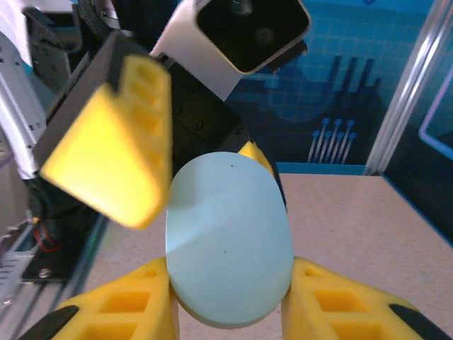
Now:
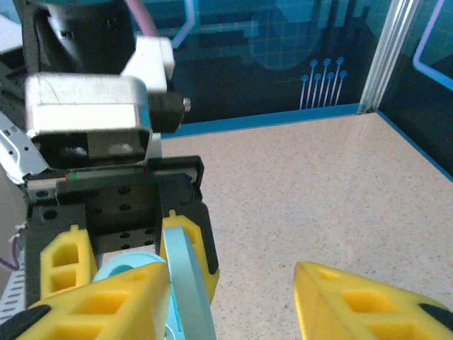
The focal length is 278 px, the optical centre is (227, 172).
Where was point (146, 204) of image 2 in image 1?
moved
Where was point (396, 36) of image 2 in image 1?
[404, 108]
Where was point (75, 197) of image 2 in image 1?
moved
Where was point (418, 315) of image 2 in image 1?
on the gripper
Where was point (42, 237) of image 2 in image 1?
moved
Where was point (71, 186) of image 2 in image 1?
moved
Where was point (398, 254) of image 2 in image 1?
hidden
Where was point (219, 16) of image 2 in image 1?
hidden
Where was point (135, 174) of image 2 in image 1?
moved
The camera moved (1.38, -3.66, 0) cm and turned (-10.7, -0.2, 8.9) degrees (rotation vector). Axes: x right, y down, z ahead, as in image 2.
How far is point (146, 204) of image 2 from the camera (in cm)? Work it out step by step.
Match in image 1: it moved, so can't triangulate
Depth ≈ 16.7 cm
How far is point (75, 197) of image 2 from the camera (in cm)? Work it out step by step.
Match in image 1: it moved, so can't triangulate
Depth ≈ 14.3 cm
